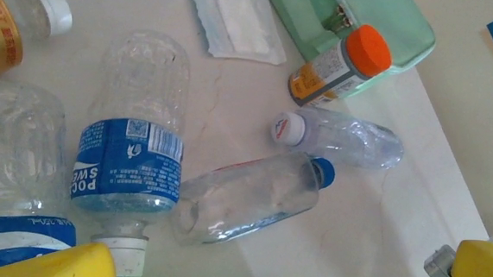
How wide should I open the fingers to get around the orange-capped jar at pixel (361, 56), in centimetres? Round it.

5 centimetres

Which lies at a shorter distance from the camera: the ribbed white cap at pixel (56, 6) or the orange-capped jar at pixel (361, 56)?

The ribbed white cap is closest.

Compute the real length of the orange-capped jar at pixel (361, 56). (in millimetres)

close to 116 millimetres

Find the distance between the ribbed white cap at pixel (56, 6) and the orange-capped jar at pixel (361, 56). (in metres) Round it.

I'd say 0.25 metres.

